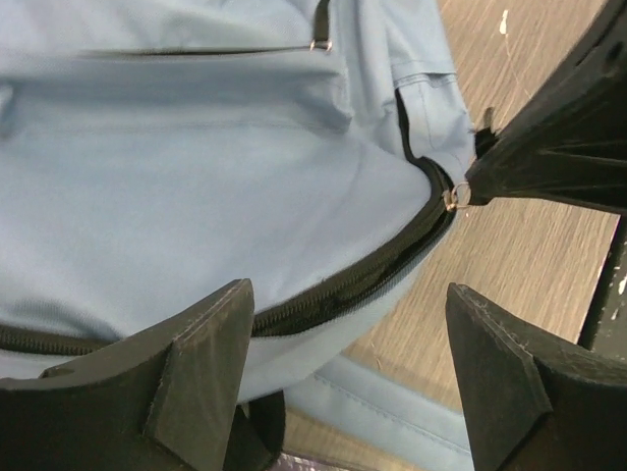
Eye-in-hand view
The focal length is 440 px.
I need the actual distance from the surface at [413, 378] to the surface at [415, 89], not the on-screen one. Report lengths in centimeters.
They're about 19.5 centimeters apart.

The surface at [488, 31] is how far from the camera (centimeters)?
It's 36.4 centimeters away.

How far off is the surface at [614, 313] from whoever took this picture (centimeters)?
It's about 29.3 centimeters away.

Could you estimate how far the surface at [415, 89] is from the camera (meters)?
Approximately 0.302 meters.

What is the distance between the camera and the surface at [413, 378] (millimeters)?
Approximately 274 millimeters.

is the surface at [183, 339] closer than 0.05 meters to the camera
no

